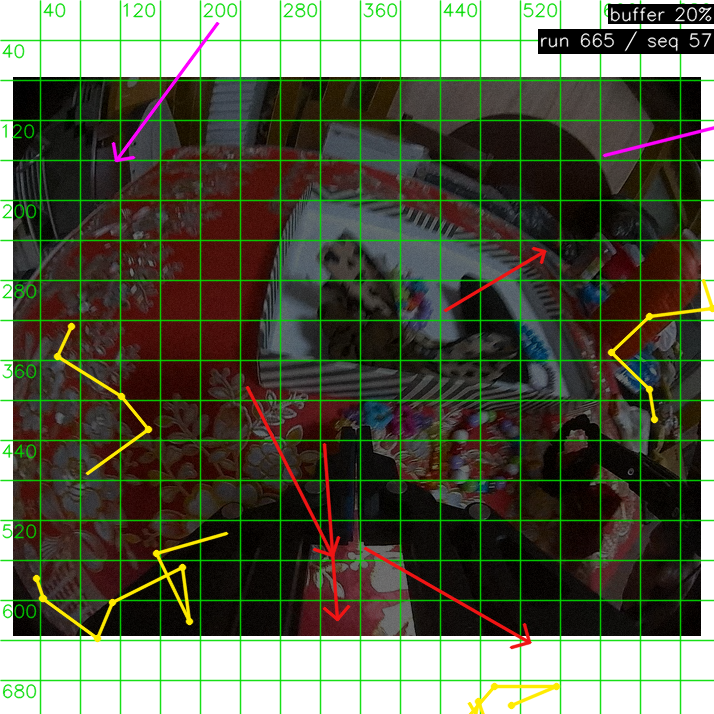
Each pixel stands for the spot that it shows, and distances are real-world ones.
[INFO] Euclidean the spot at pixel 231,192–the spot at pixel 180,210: 0.076 metres
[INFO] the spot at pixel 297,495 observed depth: 0.078 metres
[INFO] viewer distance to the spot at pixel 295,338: 0.167 metres
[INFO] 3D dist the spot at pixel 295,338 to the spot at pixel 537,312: 0.326 metres
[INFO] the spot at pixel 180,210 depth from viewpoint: 0.216 metres
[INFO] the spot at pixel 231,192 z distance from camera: 0.260 metres
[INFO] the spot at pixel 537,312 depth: 0.303 metres
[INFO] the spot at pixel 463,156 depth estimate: 0.707 metres
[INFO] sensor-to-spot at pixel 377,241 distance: 0.260 metres
